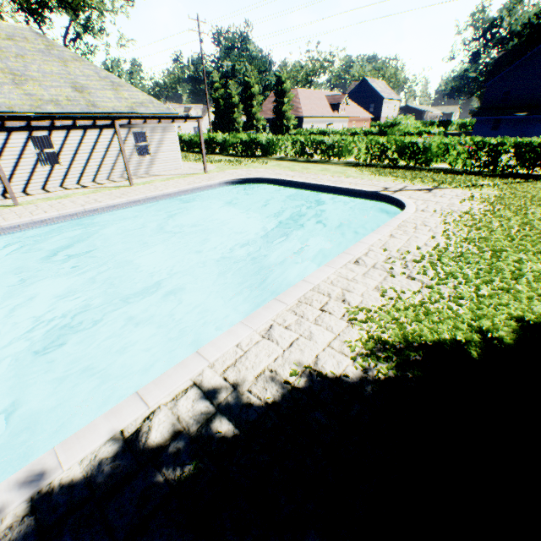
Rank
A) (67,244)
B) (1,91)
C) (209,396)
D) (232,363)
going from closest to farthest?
(209,396) → (232,363) → (67,244) → (1,91)

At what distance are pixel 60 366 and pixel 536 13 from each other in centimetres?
7649

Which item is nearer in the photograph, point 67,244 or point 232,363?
point 232,363

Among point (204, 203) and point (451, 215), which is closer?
point (451, 215)

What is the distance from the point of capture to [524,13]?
6175 centimetres

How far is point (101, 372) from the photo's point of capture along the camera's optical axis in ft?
21.4

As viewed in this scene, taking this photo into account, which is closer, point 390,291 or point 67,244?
point 390,291

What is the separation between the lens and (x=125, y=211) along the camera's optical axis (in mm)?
11742

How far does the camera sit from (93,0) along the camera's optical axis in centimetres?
3181

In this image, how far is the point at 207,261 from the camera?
12.3 m

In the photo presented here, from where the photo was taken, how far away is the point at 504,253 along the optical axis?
20.2ft

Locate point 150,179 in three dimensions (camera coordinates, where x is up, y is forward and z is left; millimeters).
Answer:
(5344, 15906, 7083)

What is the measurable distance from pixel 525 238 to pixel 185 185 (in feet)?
44.7

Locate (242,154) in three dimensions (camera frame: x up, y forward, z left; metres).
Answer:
(11.35, 26.41, 2.76)

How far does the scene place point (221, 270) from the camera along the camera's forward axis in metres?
11.5

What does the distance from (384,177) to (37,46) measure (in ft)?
67.2

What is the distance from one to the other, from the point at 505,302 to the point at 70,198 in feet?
50.8

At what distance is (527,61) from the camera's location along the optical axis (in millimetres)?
35812

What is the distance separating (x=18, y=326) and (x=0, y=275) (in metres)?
2.72

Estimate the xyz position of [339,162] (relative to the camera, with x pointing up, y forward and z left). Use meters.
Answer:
(8.20, 20.58, -5.24)

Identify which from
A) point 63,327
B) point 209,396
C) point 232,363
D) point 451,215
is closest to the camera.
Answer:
point 209,396

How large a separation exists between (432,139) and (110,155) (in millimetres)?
19017

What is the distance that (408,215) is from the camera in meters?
8.84
